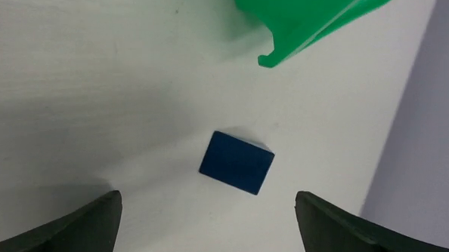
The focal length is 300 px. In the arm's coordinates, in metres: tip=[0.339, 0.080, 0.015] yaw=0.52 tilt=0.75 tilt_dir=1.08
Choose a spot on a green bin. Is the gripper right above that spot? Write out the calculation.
Green bin: at (306, 7)
Going straight down, the gripper lands at: (179, 165)
Offset right in the image ≈ 0.034 m
Offset up in the image ≈ 0.083 m
Image right, in the arm's axes = (cos(yaw), sin(yaw)) = (cos(0.52), sin(0.52)) = (0.868, 0.497)
Image up, in the arm's axes = (-sin(yaw), cos(yaw)) = (-0.497, 0.868)
Move = offset right · image right + offset up · image up = 0.034 · (0.868, 0.497) + 0.083 · (-0.497, 0.868) = (-0.012, 0.089) m
Goal = tip + move = (0.339, 0.080) + (-0.012, 0.089) = (0.327, 0.169) m
Distance to move = √((-0.012)² + 0.089²) = 0.090 m
Lined up (within 0.02 m)? 0.090 ≥ 0.02, so no
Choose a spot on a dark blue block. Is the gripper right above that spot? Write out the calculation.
Dark blue block: at (236, 162)
Going straight down, the gripper lands at: (179, 165)
Offset right in the image ≈ 0.034 m
Offset up in the image ≈ -0.005 m
Image right, in the arm's axes = (cos(yaw), sin(yaw)) = (cos(0.52), sin(0.52)) = (0.868, 0.497)
Image up, in the arm's axes = (-sin(yaw), cos(yaw)) = (-0.497, 0.868)
Move = offset right · image right + offset up · image up = 0.034 · (0.868, 0.497) + (-0.005) · (-0.497, 0.868) = (0.032, 0.013) m
Goal = tip + move = (0.339, 0.080) + (0.032, 0.013) = (0.371, 0.093) m
Distance to move = √(0.032² + 0.013²) = 0.035 m
Lined up (within 0.02 m)? 0.035 ≥ 0.02, so no
